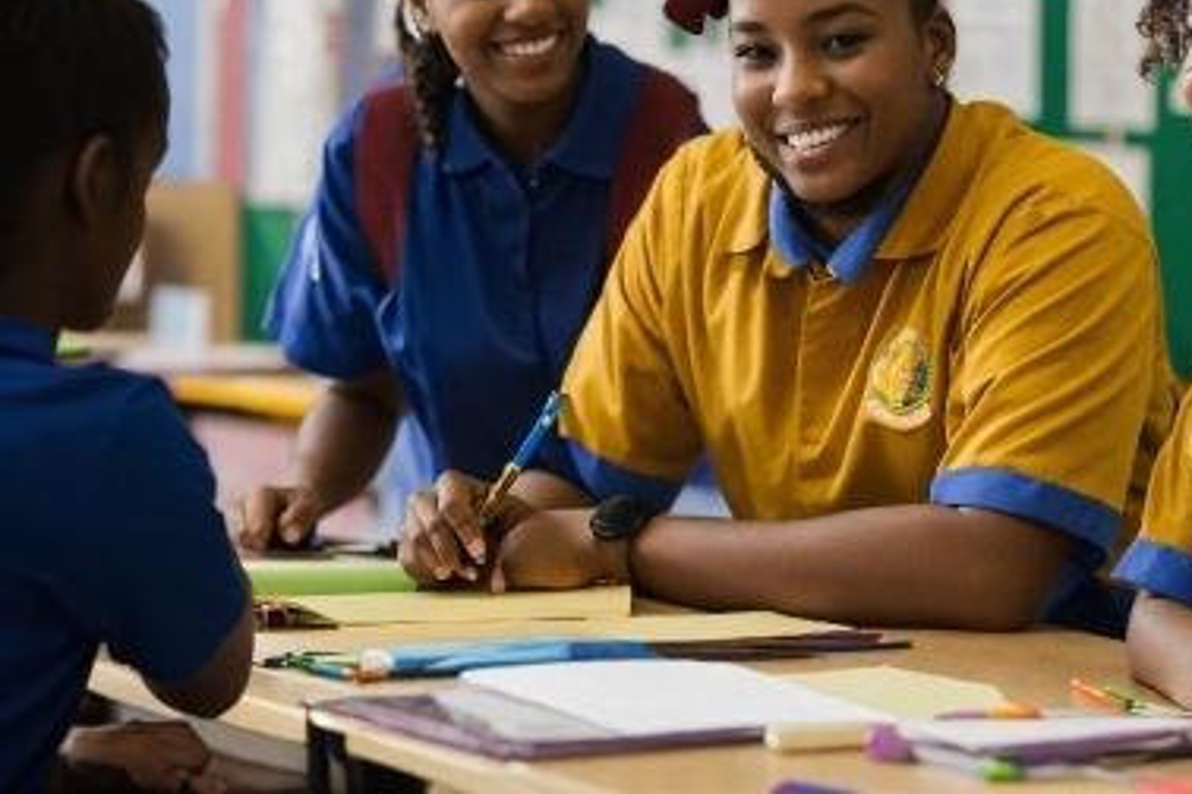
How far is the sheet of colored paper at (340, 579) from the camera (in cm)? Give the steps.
Opposite edges: (250, 577), (406, 573)
True size across the view: about 13.7 cm
Size in the image = sqrt((406 - 250)^2 + (577 - 573)^2) = 156 px
Focal length: about 4080 px
Depth = focal length * true size / size in the image = 4080 * 13.7 / 156 = 358.3 cm
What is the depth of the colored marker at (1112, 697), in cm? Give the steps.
Opposite edges: (1071, 686), (1144, 707)
True size across the view: about 5.8 cm
Size in the image = sqrt((1144 - 1071)^2 + (707 - 686)^2) = 76 px
Depth = focal length * true size / size in the image = 4080 * 5.8 / 76 = 311.4 cm
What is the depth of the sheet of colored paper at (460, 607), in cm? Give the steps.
Opposite edges: (293, 603), (631, 594)
True size across the view: about 28.6 cm
Size in the image = sqrt((631 - 293)^2 + (603 - 594)^2) = 338 px
Depth = focal length * true size / size in the image = 4080 * 28.6 / 338 = 345.2 cm
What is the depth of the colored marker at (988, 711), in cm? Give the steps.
Opposite edges: (938, 713), (1042, 713)
True size across the view: about 7.6 cm
Size in the image = 1042 - 938 = 104 px
Depth = focal length * true size / size in the image = 4080 * 7.6 / 104 = 298.2 cm
